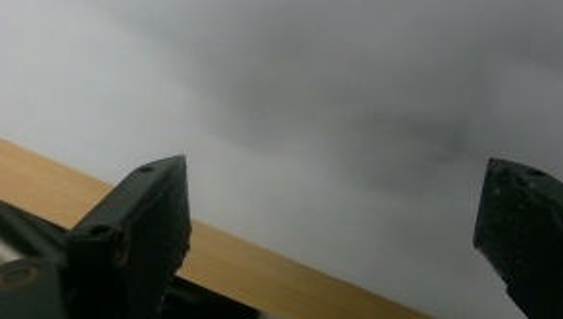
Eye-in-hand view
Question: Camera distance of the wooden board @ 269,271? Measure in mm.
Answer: around 165 mm

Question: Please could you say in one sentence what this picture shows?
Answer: It shows a close view between two black gripper fingers of a blurry, pale grey surface beside a diagonal wood-coloured strip.

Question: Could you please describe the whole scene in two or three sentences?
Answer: A pale grey, blurry surface with soft darker shading fills most of the view. A strip of light wood-coloured material runs diagonally across the lower left, with something dark below it. Two black gripper fingers reach in from the left and right sides.

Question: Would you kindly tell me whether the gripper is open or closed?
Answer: Open

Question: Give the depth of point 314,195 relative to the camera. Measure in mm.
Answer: around 139 mm

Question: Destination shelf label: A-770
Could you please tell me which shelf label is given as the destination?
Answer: A-770

